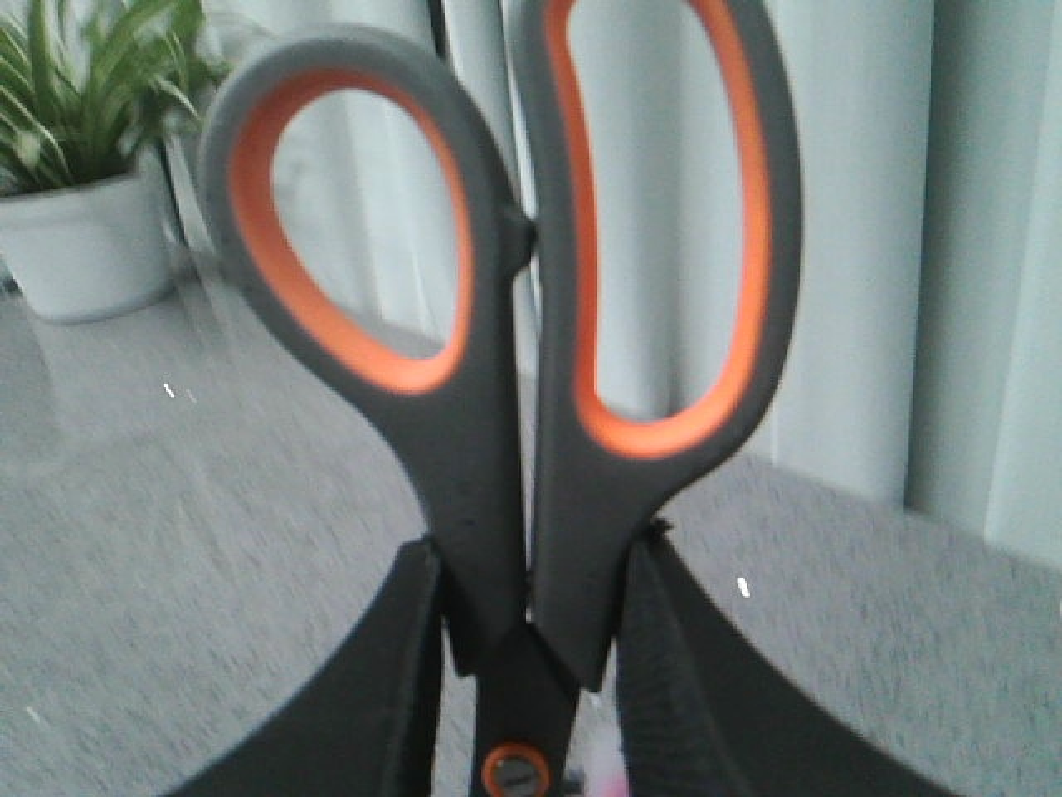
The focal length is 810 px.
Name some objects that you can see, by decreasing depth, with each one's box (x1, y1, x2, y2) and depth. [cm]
1. green potted plant: [0, 0, 219, 322]; 79.9 cm
2. white curtain: [207, 0, 1062, 565]; 42.1 cm

